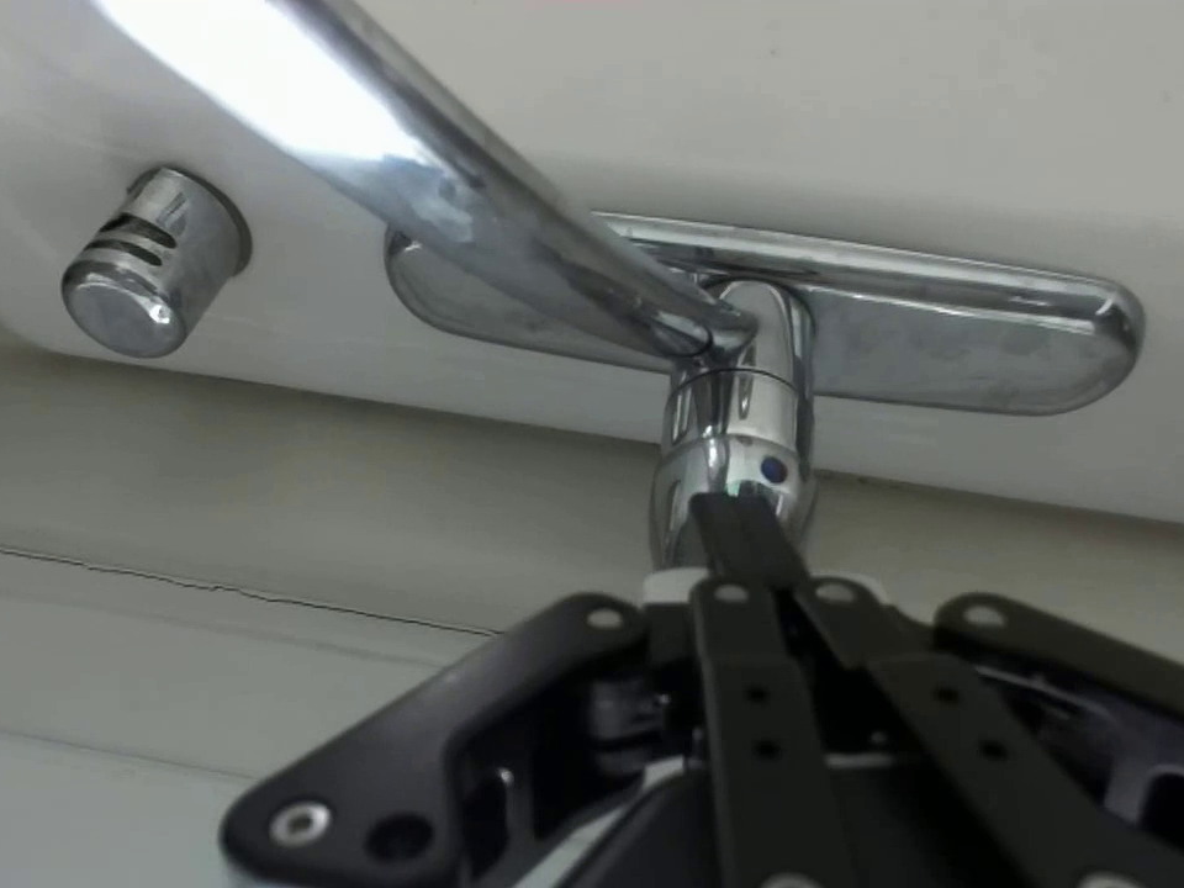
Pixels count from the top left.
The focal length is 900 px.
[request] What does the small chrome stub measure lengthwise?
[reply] around 68 millimeters
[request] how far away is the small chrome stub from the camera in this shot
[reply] around 297 millimeters
